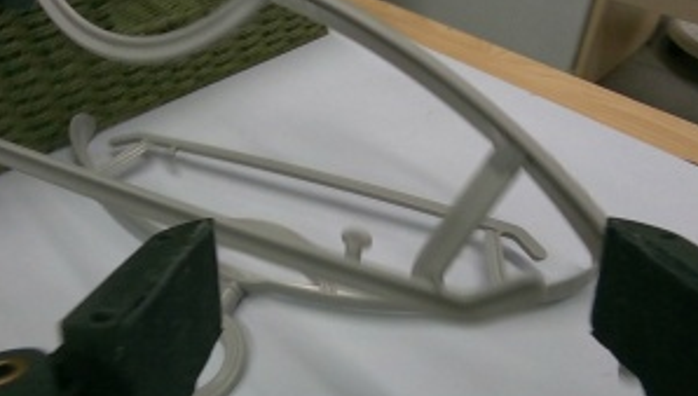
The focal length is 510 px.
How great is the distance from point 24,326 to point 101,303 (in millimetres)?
290

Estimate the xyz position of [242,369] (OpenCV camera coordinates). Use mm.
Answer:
(-58, 93, 275)

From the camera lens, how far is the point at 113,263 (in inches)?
13.31

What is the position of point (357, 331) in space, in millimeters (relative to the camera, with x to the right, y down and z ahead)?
(5, 78, 294)

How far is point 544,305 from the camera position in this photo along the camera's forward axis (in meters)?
0.303

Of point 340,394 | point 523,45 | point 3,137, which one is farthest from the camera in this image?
point 523,45

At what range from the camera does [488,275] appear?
32.1 cm

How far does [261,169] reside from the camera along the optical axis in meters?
0.389

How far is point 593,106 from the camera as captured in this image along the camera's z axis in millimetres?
490

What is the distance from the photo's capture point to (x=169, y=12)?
0.445 metres

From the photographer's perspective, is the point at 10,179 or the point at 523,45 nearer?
the point at 10,179

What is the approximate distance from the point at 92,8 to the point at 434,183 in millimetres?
297

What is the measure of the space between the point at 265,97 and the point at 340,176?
15.9 centimetres

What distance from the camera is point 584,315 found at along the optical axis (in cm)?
29.7

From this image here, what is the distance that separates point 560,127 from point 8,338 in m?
0.430

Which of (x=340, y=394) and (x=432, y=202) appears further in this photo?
(x=432, y=202)

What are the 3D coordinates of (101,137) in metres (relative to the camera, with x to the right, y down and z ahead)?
(-0.212, -0.052, 0.443)

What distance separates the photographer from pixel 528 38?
1.540 m

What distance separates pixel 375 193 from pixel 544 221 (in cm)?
12.1

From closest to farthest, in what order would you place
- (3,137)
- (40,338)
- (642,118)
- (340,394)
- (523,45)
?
(340,394) → (40,338) → (3,137) → (642,118) → (523,45)

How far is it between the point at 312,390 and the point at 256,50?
14.35 inches

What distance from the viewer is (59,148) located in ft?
1.414

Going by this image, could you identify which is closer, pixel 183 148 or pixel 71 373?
pixel 71 373
